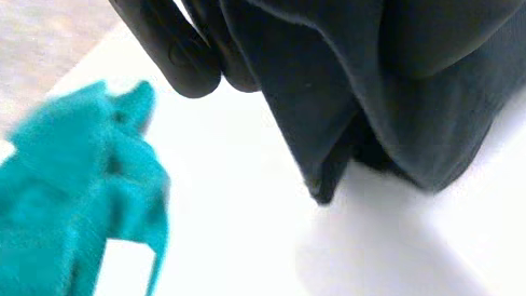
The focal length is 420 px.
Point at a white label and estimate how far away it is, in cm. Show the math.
Location: (124, 281)
Endpoints: (98, 278), (147, 290)
Span in pixels = sqrt((147 - 98)^2 + (290 - 278)^2) = 50 px
Real span: about 3.1 cm
Distance from the camera = focal length * real span / span in pixels = 420 * 3.1 / 50 = 26.0 cm
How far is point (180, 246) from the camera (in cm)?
28.2
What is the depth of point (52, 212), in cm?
35.3
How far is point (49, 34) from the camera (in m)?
0.624
